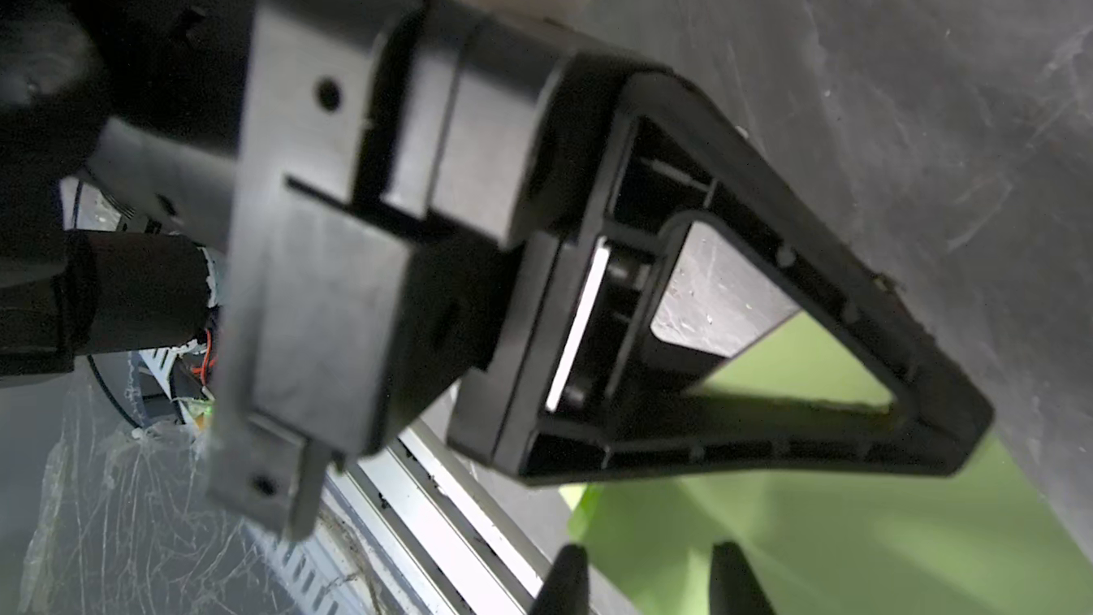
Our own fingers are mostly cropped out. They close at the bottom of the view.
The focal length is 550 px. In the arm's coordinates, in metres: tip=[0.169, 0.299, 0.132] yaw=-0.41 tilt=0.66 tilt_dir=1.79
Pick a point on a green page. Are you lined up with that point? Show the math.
Green page: pixel (913, 574)
Where the gripper would land, going straight down: (665, 540)
Offset right in the image ≈ 0.045 m
Offset up in the image ≈ -0.005 m
Image right, in the arm's axes = (cos(yaw), sin(yaw)) = (cos(-0.41), sin(-0.41)) = (0.917, -0.399)
Image up, in the arm's axes = (-sin(yaw), cos(yaw)) = (0.399, 0.917)
Move = offset right × image right + offset up × image up = 0.045 × (0.917, -0.399) + (-0.005) × (0.399, 0.917) = (0.039, -0.023) m
Target = tip + move = (0.169, 0.299) + (0.039, -0.023) = (0.208, 0.276) m
Distance to move = √(0.039² + (-0.023)²) = 0.045 m
Lined up (within 0.02 m)? 0.045 ≥ 0.02, so no
